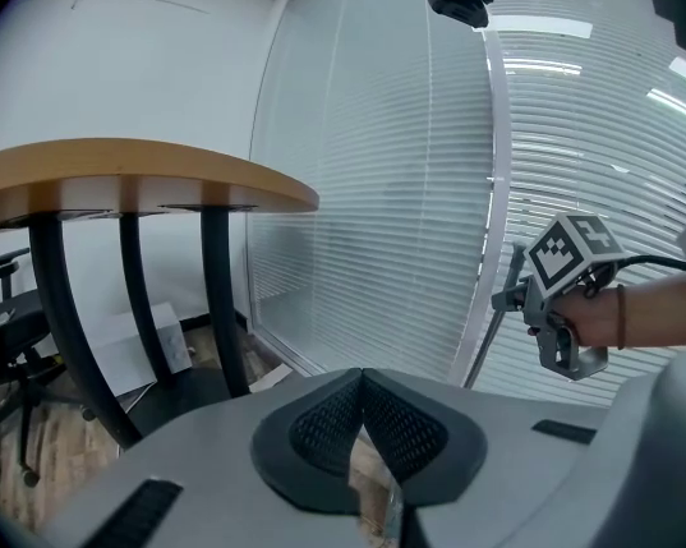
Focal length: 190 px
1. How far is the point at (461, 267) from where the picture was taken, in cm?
about 37.0 cm
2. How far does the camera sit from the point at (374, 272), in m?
about 0.516 m
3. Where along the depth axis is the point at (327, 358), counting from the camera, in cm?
about 71.6 cm
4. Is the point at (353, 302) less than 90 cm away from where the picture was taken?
yep
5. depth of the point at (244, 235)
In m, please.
about 0.954 m
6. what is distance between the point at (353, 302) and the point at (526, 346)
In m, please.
about 0.466 m
